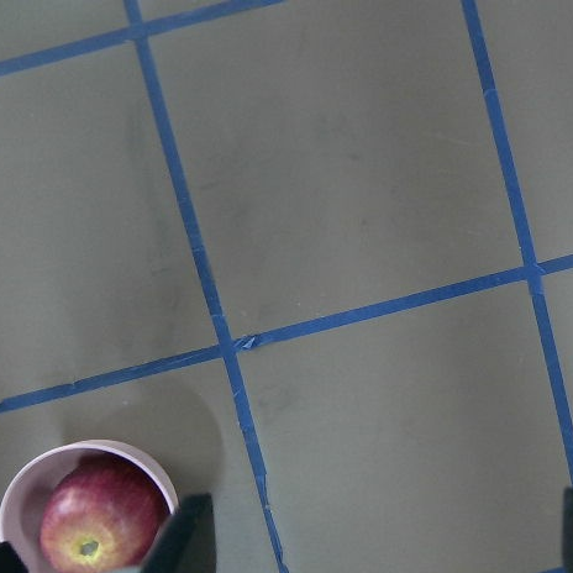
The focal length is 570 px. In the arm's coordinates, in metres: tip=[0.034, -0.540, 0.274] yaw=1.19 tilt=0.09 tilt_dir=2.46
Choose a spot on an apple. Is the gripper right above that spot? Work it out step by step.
Apple: at (105, 513)
Going straight down, the gripper lands at: (351, 370)
Error right in the image ≈ -0.162 m
Error up in the image ≈ -0.079 m
Image right, in the arm's axes = (cos(yaw), sin(yaw)) = (cos(1.19), sin(1.19)) = (0.372, 0.928)
Image up, in the arm's axes = (-sin(yaw), cos(yaw)) = (-0.928, 0.372)
Move = error right * image right + error up * image up = -0.162 * (0.372, 0.928) + (-0.079) * (-0.928, 0.372) = (0.013, -0.180) m
Goal = tip + move = (0.034, -0.540) + (0.013, -0.180) = (0.047, -0.720) m
Distance to move = sqrt(0.013^2 + (-0.180)^2) = 0.180 m
Lined up (within 0.02 m)? 0.180 >= 0.02, so no
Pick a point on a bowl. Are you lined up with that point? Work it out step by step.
Bowl: at (25, 499)
Going straight down, the gripper lands at: (351, 370)
Error right in the image ≈ -0.229 m
Error up in the image ≈ -0.080 m
Image right, in the arm's axes = (cos(yaw), sin(yaw)) = (cos(1.19), sin(1.19)) = (0.372, 0.928)
Image up, in the arm's axes = (-sin(yaw), cos(yaw)) = (-0.928, 0.372)
Move = error right * image right + error up * image up = -0.229 * (0.372, 0.928) + (-0.080) * (-0.928, 0.372) = (-0.011, -0.242) m
Goal = tip + move = (0.034, -0.540) + (-0.011, -0.242) = (0.023, -0.782) m
Distance to move = sqrt((-0.011)^2 + (-0.242)^2) = 0.242 m
Lined up (within 0.02 m)? 0.242 >= 0.02, so no
